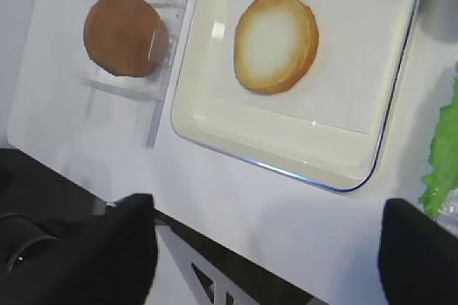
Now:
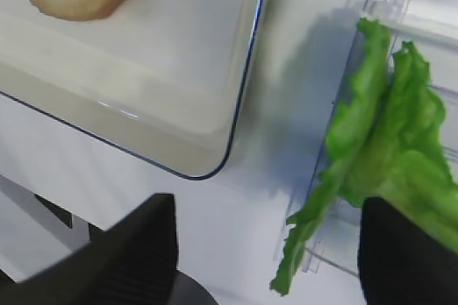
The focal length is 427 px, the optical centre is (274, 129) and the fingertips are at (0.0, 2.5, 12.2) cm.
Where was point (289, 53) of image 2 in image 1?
[423, 97]
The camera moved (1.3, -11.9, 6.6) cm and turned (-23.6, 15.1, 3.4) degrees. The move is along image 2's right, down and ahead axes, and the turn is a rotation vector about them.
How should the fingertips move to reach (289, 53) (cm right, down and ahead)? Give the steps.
In image 1: (423, 97)
Lens distortion: small
Corrected for the turn = (423, 97) rotated by (23.6, -15.1, -3.4) degrees = (306, -97)
Disparity in y = -97 - 53 = -150 px
Pixels from centre = -97 - 129 = -226 px
Depth = (focal length * move down - pixels from centre * move ahead) / disparity = (427 * (-11.9) - (-226) * 6.6) / (-150) = (-5081.3 - (-1491.6)) / (-150) = -3589.7 / (-150) = 23.9 cm
Right of the camera = (x - centre x) * depth / focal length = (289 - 274) * 23.9 / 427 = 0.8 cm
Down from the camera = (y - centre y) * depth / focal length = (53 - 129) * 23.9 / 427 = -4.3 cm
From the fingertips = (right, down, depth) - fingertips = (0.8, -4.3, 23.9) - (0.0, 2.5, 12.2) = (0.8, -6.8, 11.7) cm
Between the fingers? no
